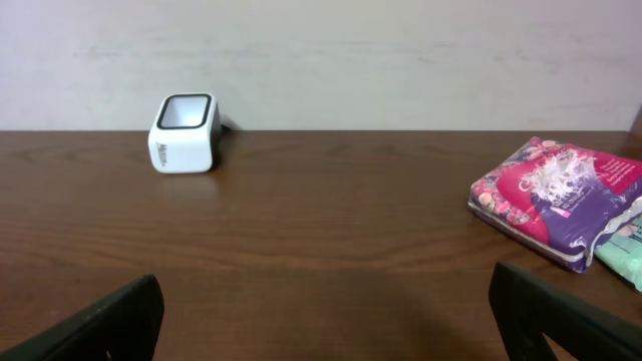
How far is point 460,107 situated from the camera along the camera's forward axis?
58.4 cm

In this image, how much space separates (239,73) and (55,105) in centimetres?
35.8

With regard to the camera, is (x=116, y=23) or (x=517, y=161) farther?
(x=116, y=23)

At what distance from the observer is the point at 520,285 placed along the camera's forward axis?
8.1 centimetres

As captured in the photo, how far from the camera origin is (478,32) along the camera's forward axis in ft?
1.70

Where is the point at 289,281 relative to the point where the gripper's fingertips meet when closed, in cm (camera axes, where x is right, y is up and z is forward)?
(-2.7, -6.2, 21.4)

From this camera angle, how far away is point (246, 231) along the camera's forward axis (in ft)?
1.22

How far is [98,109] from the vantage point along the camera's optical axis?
0.60 metres

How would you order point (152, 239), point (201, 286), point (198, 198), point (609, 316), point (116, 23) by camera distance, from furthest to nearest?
point (116, 23) > point (198, 198) > point (152, 239) > point (201, 286) > point (609, 316)

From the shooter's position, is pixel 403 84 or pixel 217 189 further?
pixel 403 84

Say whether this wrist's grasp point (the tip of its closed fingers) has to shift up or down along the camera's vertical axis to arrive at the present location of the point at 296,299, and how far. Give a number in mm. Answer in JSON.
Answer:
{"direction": "down", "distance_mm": 73}

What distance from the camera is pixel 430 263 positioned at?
32.7 cm

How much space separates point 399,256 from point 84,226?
36.3cm

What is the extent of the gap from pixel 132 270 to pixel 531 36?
25.58 inches

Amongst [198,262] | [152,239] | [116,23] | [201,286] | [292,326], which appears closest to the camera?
[292,326]

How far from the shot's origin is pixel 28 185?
0.46 meters

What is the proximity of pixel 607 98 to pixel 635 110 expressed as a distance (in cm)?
6.2

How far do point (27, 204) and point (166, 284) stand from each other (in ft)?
0.88

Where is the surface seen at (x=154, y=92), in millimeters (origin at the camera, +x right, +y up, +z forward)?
(-294, 156, 584)

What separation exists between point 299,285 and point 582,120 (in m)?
0.61

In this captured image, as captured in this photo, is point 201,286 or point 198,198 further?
point 198,198

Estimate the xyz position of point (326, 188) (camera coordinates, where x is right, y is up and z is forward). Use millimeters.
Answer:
(12, -12, 448)

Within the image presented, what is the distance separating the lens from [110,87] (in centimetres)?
58.0

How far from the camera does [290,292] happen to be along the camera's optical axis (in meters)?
0.30

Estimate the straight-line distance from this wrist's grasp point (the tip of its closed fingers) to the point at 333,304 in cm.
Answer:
20.6

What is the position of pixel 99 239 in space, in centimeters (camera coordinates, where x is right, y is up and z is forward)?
(-24.5, -6.7, 36.1)

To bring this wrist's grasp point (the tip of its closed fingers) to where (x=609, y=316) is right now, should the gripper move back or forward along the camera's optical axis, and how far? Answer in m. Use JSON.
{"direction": "back", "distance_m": 0.031}
